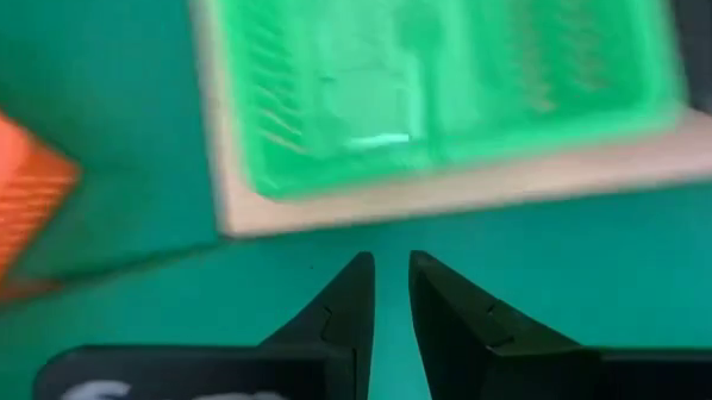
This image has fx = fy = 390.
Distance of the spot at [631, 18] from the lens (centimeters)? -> 10.2 cm
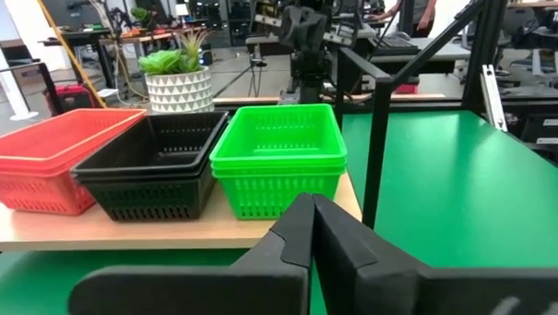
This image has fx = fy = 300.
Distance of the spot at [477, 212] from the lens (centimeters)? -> 34.1 cm
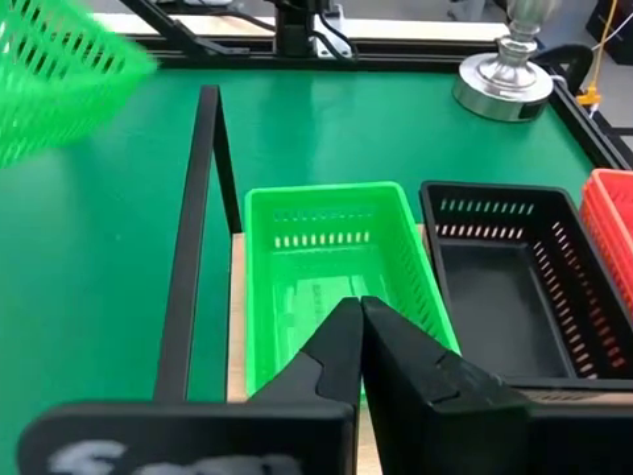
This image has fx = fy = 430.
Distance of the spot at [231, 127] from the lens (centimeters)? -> 53.0 cm
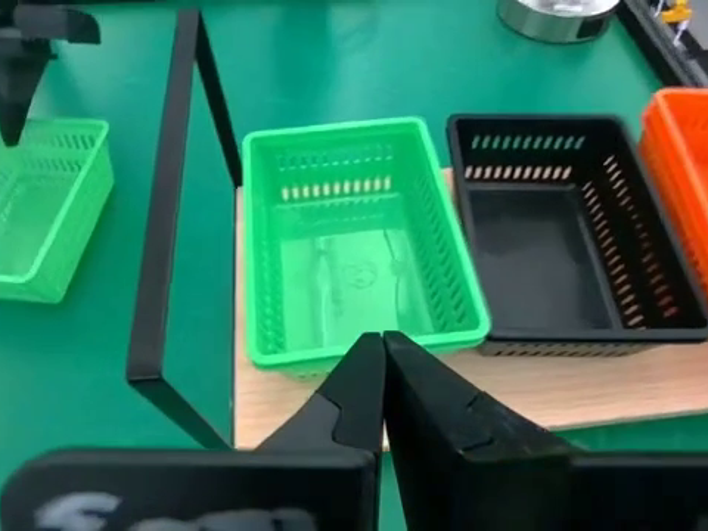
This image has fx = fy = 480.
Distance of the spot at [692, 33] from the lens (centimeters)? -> 196.4 cm
